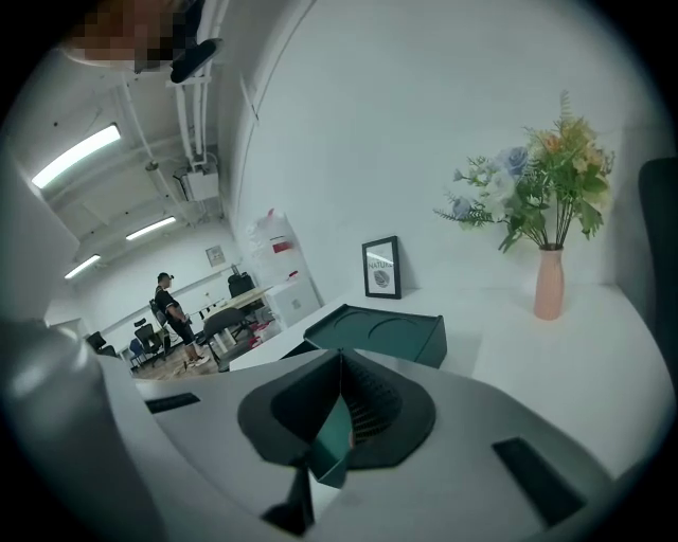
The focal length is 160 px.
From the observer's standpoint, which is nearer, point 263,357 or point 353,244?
point 263,357

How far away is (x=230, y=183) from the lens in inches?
86.68

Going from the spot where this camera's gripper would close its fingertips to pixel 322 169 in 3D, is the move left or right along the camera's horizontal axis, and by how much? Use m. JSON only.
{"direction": "left", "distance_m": 0.070}

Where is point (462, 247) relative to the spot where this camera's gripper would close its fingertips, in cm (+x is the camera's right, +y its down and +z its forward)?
(32.1, -10.9, 24.7)

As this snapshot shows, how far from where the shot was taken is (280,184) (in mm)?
952

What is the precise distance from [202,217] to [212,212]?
0.319 m

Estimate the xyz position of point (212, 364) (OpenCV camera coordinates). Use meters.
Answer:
(-2.304, 1.728, 2.166)

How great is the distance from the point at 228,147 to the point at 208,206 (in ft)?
7.710

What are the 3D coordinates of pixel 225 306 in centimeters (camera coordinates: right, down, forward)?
(-151.5, 49.5, 181.3)

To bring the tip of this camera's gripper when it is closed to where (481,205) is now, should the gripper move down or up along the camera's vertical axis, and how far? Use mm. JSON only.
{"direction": "up", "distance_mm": 162}

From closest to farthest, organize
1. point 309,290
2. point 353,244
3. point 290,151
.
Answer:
point 353,244 → point 290,151 → point 309,290

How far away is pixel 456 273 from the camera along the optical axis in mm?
388

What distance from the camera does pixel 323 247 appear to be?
83.2cm

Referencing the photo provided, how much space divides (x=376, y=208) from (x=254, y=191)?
1.417m

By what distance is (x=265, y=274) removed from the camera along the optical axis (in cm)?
102.0

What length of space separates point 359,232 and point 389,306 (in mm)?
302

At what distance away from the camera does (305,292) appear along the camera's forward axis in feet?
3.462

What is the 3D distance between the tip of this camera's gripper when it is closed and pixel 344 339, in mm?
190

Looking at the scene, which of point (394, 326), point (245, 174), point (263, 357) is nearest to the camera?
point (394, 326)

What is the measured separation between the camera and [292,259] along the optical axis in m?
1.065

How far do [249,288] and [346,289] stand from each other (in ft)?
9.821

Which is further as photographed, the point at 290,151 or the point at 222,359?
the point at 222,359

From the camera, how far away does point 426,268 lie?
45.4cm

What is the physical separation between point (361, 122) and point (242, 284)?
134.87 inches

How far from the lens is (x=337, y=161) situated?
548 mm

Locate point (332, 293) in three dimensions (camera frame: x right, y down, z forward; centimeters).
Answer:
(-5.0, 14.9, 94.8)

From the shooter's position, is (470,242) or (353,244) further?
(353,244)
